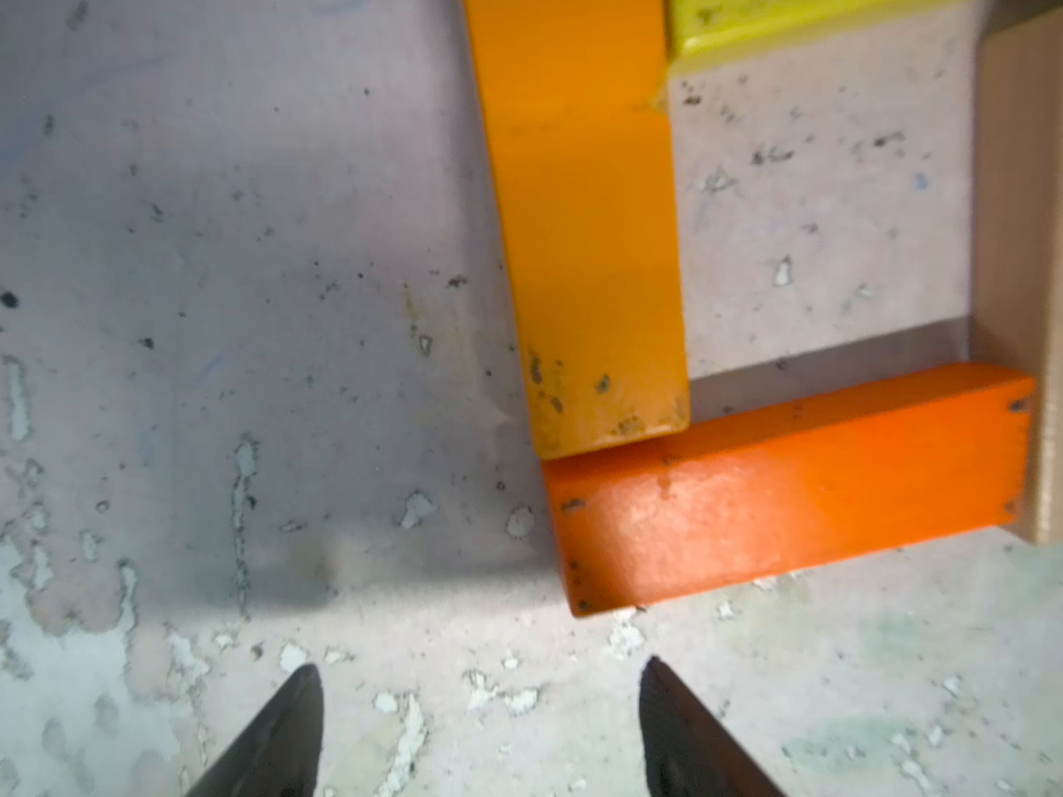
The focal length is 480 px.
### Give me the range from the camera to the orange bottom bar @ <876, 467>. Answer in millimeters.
90

